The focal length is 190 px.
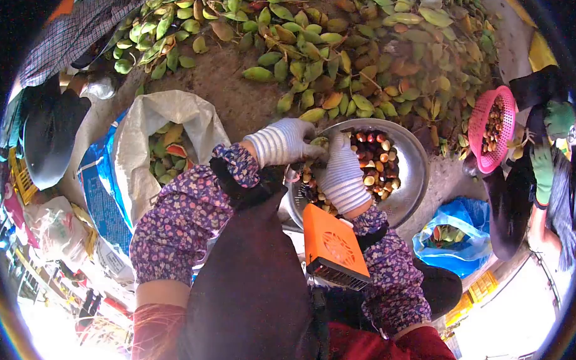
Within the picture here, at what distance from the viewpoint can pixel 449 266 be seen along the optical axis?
521mm

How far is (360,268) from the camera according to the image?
20.3 centimetres

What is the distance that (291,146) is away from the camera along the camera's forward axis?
0.272 m

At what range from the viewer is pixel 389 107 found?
15.88 inches

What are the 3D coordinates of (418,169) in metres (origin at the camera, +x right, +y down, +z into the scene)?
(0.320, -0.028, 0.396)

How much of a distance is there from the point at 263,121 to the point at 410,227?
2.191ft

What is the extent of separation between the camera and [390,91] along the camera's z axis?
0.376m

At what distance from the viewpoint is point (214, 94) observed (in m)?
0.404

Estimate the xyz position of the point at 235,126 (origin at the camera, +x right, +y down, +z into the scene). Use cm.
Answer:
(-12.9, -13.1, 44.7)

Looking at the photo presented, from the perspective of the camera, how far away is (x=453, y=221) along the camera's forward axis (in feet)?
1.582

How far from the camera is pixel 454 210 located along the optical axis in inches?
20.18

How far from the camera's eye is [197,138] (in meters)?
0.387

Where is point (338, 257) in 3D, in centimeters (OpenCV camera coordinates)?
(5.6, 8.6, 19.6)

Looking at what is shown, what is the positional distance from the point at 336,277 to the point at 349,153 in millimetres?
182
